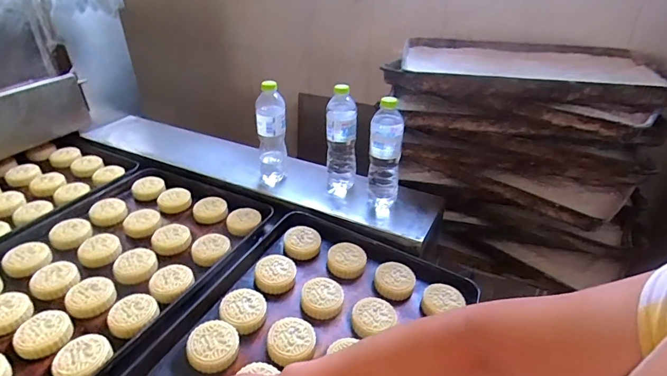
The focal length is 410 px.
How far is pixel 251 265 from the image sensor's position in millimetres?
720

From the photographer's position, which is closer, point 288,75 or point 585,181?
point 585,181

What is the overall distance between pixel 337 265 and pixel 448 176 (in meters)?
0.431

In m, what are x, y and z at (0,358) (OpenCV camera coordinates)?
(-0.463, 0.237, 0.565)

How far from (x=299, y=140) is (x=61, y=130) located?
0.867 metres

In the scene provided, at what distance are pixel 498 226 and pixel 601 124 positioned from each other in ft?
1.052

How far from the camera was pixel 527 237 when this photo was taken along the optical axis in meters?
1.001

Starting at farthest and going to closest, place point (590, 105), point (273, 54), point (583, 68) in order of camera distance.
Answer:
point (273, 54) → point (583, 68) → point (590, 105)

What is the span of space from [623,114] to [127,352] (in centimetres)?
104.9

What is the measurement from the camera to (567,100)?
2.817ft

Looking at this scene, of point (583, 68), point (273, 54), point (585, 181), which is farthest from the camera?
point (273, 54)

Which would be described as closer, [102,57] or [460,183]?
[460,183]

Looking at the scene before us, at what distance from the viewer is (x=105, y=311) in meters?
0.669

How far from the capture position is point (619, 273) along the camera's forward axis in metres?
0.985

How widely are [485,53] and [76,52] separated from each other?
111.0cm

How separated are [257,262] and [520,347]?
0.491m

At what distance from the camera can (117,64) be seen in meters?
1.182

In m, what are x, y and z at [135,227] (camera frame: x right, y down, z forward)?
(-0.404, 0.080, 0.826)

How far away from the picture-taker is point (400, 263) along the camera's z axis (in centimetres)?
75.7

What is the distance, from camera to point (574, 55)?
111.6 cm

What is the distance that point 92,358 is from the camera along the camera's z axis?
56.5 centimetres

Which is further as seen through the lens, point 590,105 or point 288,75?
point 288,75

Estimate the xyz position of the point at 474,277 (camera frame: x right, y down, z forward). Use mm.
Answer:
(368, 233, 1055)
